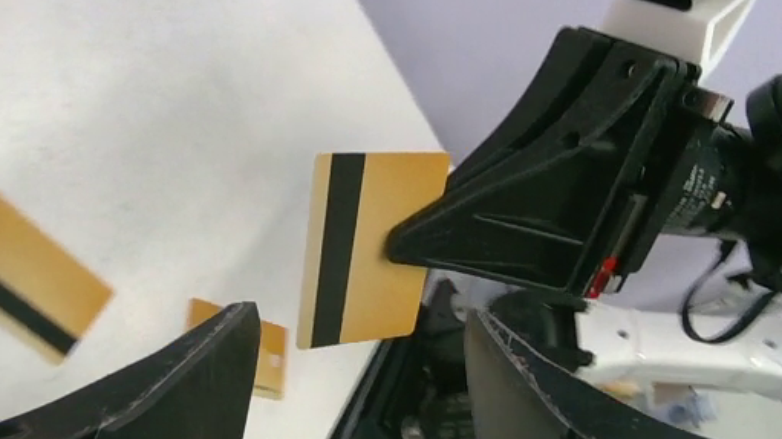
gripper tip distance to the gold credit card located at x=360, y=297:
0.09 m
